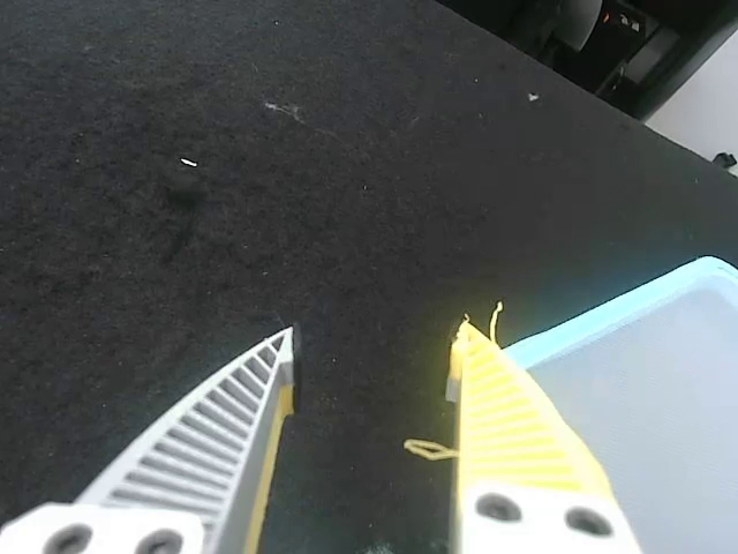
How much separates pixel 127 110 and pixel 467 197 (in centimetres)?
18.7

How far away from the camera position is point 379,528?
193 millimetres

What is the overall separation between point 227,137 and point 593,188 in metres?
0.233

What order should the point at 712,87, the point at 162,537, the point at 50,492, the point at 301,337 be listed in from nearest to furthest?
the point at 162,537, the point at 50,492, the point at 301,337, the point at 712,87

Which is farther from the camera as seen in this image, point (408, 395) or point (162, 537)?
point (408, 395)

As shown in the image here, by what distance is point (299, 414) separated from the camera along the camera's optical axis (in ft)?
0.681

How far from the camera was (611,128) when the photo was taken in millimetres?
392

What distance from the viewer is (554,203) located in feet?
1.060

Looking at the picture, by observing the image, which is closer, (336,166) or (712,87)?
(336,166)

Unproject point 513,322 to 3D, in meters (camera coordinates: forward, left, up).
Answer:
(0.262, -0.078, -0.026)

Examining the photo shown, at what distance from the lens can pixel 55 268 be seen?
0.211m

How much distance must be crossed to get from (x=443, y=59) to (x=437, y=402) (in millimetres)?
261

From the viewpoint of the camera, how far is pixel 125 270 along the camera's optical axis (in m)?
0.218

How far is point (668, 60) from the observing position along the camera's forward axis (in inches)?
45.23

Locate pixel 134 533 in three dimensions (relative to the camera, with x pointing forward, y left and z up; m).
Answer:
(0.071, 0.030, -0.036)

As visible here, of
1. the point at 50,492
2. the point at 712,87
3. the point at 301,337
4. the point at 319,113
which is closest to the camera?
the point at 50,492

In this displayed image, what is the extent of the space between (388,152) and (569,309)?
132 millimetres

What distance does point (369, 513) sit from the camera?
195 millimetres

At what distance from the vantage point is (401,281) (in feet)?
0.839

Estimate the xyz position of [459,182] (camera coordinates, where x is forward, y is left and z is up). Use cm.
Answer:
(30.8, -6.0, 5.1)

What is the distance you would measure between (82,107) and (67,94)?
12 mm

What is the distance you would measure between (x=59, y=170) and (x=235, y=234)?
0.269ft

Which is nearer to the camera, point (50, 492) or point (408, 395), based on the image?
point (50, 492)
